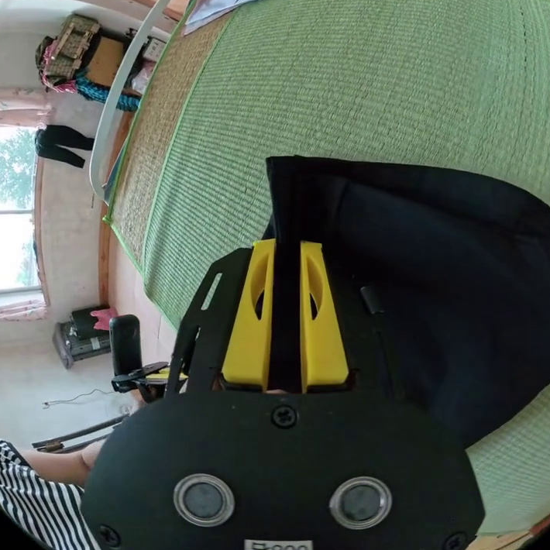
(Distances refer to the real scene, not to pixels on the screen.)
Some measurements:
line length pixel column 111, row 245 to pixel column 362, row 207: 3700 mm
range to pixel column 315, row 127: 236 mm
3D dist pixel column 222, row 130 to pixel column 407, row 207: 333 mm
pixel column 362, row 207 observed depth: 208 mm
pixel column 260, row 67 z-depth: 264 mm
